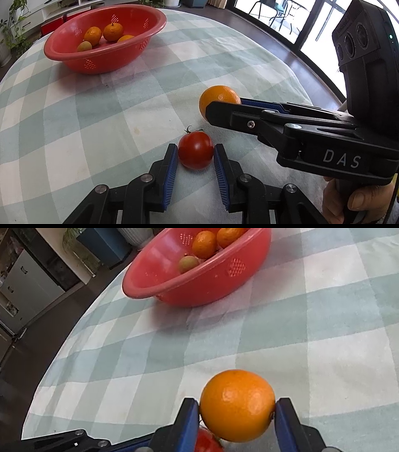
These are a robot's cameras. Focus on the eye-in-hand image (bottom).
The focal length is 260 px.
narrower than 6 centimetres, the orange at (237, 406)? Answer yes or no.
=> yes
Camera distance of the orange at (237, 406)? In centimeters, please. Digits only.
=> 11.3
